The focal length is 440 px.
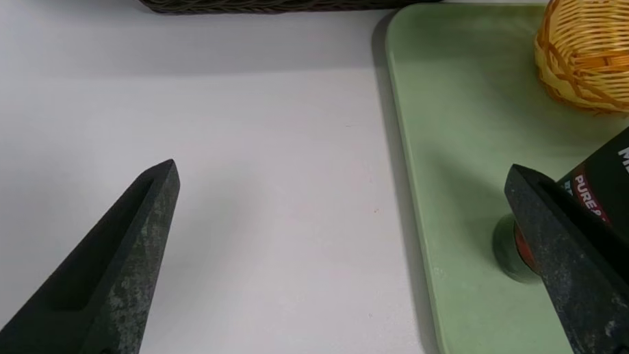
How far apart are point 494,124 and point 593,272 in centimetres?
25.1

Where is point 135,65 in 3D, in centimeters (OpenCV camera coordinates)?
(-12.1, -7.5, 29.7)

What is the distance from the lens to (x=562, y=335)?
10.76 inches

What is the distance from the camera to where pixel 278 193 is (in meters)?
0.281

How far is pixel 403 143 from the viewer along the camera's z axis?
0.298 m

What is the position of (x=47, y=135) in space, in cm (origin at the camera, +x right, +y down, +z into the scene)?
(-16.8, -2.6, 27.3)

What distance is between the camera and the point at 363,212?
28.4cm

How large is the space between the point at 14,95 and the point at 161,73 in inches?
3.64

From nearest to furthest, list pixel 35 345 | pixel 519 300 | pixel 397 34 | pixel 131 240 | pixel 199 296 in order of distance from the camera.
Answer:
pixel 35 345 → pixel 131 240 → pixel 199 296 → pixel 519 300 → pixel 397 34

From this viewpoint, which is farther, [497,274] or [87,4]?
[87,4]

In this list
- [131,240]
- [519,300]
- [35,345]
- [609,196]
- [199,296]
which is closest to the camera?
[35,345]

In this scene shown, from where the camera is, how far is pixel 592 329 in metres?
0.086

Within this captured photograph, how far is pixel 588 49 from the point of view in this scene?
0.333 meters

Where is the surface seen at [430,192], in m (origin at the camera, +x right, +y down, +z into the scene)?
(0.076, 0.011, 0.293)

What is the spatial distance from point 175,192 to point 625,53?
1.184 feet

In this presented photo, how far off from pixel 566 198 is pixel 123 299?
100 millimetres

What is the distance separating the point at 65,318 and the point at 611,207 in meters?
0.224

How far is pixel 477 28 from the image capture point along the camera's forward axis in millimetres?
345

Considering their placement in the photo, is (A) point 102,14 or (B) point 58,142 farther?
(A) point 102,14

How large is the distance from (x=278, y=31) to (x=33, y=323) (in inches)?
11.15

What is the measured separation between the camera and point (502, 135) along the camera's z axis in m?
0.316

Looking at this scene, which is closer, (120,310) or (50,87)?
(120,310)

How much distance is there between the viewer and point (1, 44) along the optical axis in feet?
0.948
